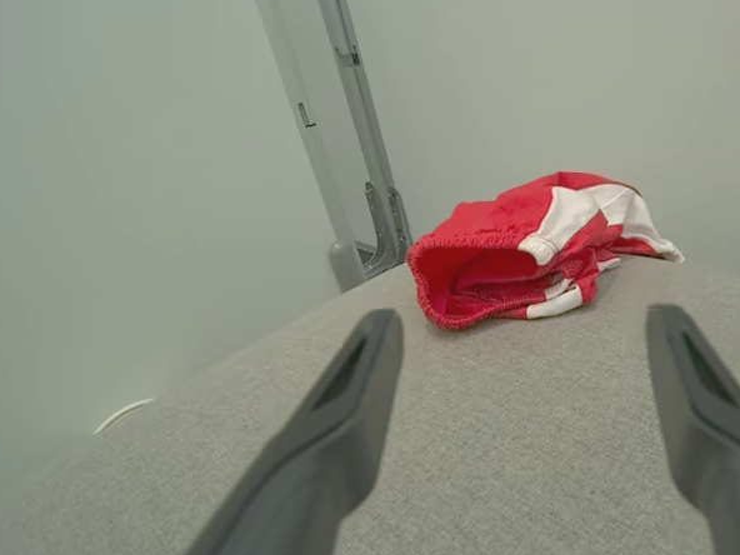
**Question:** Need depth of pixel (x=314, y=206) from the camera. I need it in cm. No need to be exact.
**Answer:** Depth: 97 centimeters.

**Question:** Verify: pixel (x=233, y=468) has smaller depth from the camera than pixel (x=171, y=249). (Y/N)
**Answer:** Y

**Question:** At what distance from the camera does pixel (x=173, y=345) appear, in cm? No need to be exact.
**Answer:** It's roughly 91 centimeters from the lens.

**Question:** Give me the range from the camera to the red garment located at (x=520, y=255). I need it in cm. No need to be exact.
**Answer:** It's about 39 centimeters away.

**Question:** Hey, which is nearer the camera, pixel (x=160, y=491) or pixel (x=553, y=520)?
**Answer:** Pixel (x=553, y=520) is nearer.

**Question:** what depth is pixel (x=436, y=71) at
I need it in cm. No need to be exact.
**Answer:** I'd estimate 101 centimeters.

